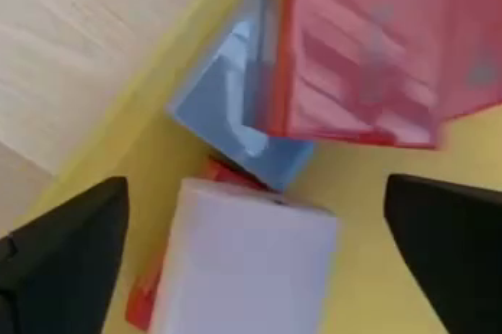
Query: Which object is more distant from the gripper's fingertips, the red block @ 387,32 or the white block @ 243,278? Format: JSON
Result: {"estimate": "red block"}
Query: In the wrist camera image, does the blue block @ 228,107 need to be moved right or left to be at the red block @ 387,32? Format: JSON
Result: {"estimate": "right"}
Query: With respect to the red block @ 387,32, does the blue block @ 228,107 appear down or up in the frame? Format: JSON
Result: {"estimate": "down"}
